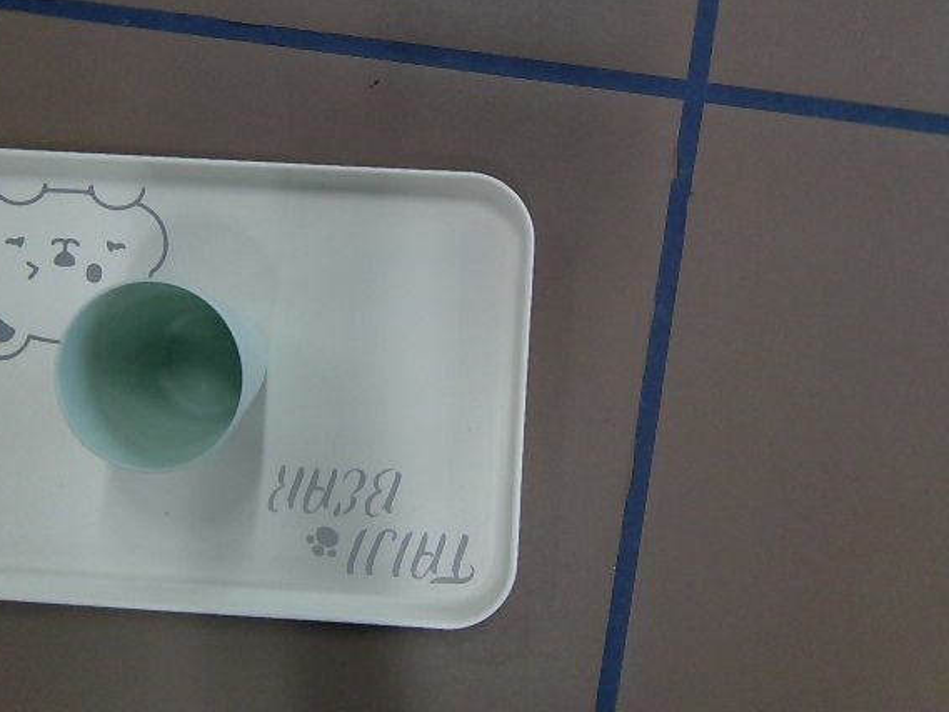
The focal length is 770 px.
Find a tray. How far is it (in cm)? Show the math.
Position in the image: (361, 499)
Edges: (201, 610), (224, 162)
Size in the image = sqrt((224 - 201)^2 + (610 - 162)^2) = 449 px
Physical size: about 22.2 cm
Depth = focal length * physical size / size in the image = 770 * 22.2 / 449 = 38.1 cm
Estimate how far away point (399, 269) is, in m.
0.383
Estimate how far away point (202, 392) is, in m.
0.385
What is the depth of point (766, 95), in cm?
38.2
